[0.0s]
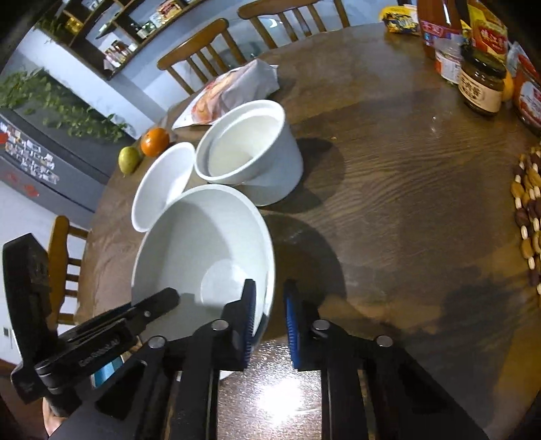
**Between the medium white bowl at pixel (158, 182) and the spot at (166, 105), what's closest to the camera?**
The medium white bowl at pixel (158, 182)

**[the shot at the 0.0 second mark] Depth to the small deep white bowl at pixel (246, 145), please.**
19.0 cm

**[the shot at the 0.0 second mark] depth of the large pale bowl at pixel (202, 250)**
18.1 cm

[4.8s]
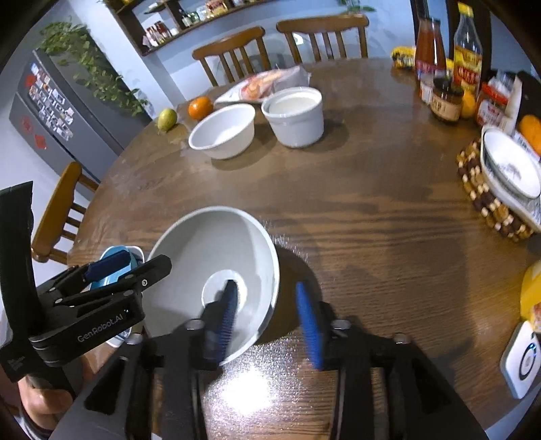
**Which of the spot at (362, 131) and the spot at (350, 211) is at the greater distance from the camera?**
The spot at (362, 131)

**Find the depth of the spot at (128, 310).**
9.7 cm

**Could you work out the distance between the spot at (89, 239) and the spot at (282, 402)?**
54.0 cm

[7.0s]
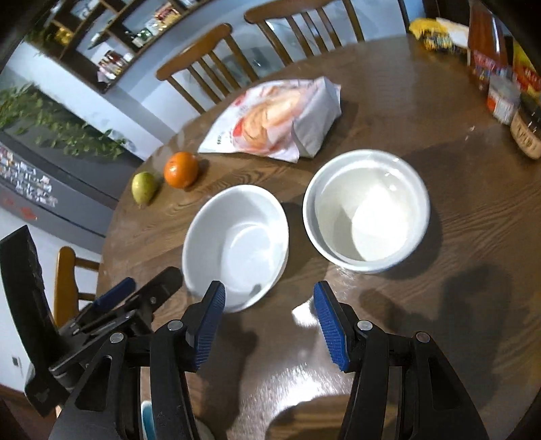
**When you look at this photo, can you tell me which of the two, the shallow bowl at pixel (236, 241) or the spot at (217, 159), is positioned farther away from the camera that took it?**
The spot at (217, 159)

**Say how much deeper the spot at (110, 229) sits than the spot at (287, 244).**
34.0 cm

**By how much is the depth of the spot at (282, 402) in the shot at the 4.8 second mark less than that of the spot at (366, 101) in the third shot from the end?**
4.3 cm

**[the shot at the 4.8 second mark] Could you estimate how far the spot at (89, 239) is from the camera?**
38.0 cm

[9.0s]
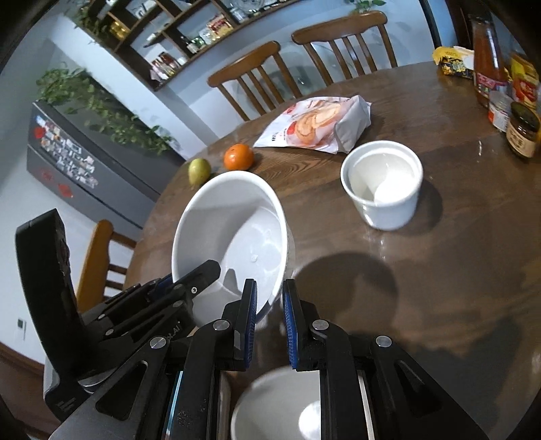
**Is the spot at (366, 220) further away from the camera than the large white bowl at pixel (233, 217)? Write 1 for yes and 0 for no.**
1

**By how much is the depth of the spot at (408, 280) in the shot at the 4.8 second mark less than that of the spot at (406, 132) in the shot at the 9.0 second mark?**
8.6 cm

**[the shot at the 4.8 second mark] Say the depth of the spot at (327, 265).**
19.0 cm

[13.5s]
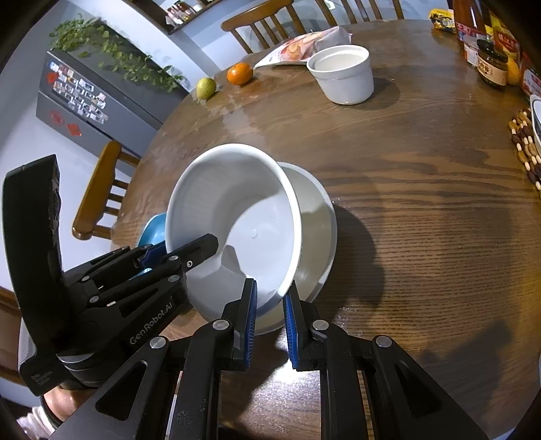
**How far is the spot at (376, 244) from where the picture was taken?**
16.0 cm

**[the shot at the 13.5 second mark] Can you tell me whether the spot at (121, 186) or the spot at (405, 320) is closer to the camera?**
The spot at (405, 320)

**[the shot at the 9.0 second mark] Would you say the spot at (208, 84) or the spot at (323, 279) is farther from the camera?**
The spot at (208, 84)

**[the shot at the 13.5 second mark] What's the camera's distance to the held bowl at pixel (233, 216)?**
17.7 cm

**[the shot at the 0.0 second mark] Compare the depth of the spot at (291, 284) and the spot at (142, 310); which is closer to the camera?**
The spot at (291, 284)

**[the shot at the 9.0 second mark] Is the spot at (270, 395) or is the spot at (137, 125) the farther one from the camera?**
The spot at (137, 125)

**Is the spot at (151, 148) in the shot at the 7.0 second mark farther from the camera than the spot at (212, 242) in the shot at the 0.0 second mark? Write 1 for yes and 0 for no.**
1

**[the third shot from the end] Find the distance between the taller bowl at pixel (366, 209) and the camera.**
16.7 cm

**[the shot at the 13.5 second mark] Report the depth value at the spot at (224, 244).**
18.2 cm

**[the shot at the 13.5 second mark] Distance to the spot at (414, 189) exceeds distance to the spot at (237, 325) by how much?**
7.5 cm

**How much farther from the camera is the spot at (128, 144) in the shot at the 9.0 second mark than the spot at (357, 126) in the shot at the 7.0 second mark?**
80.8 cm

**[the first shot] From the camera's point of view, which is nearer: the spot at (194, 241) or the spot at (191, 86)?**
The spot at (194, 241)

